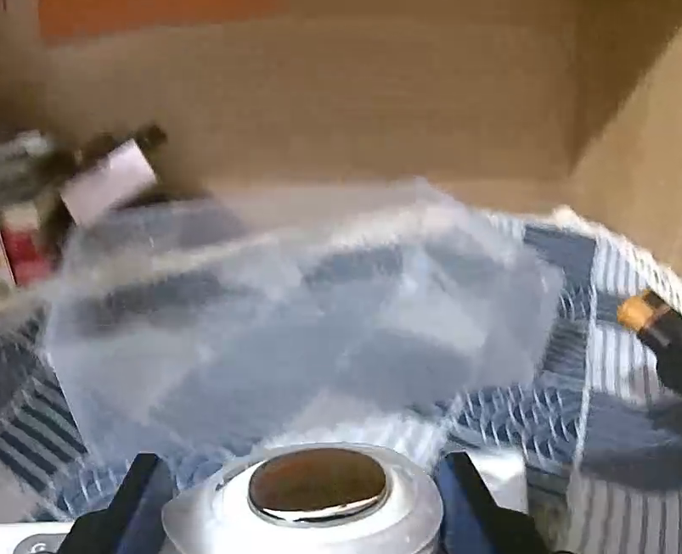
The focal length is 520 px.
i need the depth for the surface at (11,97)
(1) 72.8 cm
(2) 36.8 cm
(2)
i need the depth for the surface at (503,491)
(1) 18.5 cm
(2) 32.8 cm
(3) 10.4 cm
(1)
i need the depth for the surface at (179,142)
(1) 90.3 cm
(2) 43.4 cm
(2)
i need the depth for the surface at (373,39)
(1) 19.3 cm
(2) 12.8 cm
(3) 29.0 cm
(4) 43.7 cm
(4)
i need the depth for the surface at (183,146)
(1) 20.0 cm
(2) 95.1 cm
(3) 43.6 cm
(3)
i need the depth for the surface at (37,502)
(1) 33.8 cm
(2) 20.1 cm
(2)
